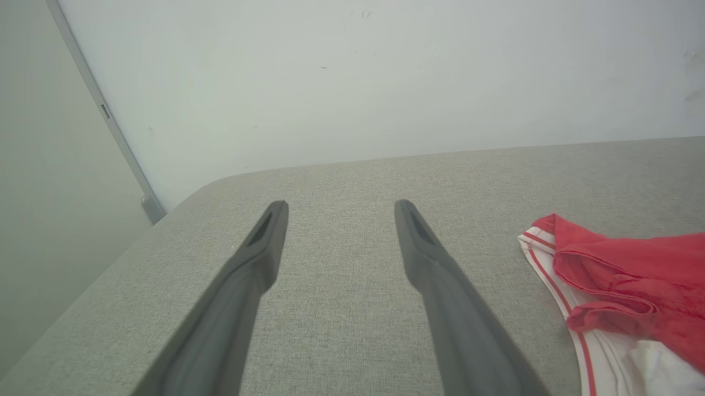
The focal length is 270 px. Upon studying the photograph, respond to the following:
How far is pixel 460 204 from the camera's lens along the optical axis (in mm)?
333

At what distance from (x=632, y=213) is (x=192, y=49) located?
0.851 metres

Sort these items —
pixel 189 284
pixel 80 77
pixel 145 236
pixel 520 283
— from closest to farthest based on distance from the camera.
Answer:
pixel 520 283
pixel 189 284
pixel 145 236
pixel 80 77

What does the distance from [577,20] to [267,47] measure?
0.672 meters

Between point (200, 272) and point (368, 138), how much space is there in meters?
0.508

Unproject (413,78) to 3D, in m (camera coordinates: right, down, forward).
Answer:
(0.138, -0.258, 0.620)

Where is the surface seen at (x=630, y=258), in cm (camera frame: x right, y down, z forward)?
(20.9, 5.2, 19.3)

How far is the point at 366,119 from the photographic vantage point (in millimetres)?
676

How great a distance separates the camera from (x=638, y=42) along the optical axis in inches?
21.30

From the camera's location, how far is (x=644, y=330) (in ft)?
0.556

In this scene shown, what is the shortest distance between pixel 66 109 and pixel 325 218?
74.4 centimetres

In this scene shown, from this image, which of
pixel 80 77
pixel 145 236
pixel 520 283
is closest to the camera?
pixel 520 283

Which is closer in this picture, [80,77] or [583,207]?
[583,207]

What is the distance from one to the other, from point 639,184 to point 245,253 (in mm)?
456

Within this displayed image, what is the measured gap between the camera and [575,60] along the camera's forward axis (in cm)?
57.1

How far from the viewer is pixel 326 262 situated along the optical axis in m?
0.281

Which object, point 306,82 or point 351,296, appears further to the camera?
point 306,82

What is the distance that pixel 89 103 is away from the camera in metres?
0.663

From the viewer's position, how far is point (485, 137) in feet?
2.209

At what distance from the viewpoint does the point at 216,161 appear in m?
0.785

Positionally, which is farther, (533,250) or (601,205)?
(601,205)

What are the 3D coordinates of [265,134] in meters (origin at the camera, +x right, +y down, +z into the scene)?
(-0.239, -0.151, 0.726)

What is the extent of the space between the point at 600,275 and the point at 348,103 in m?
0.580
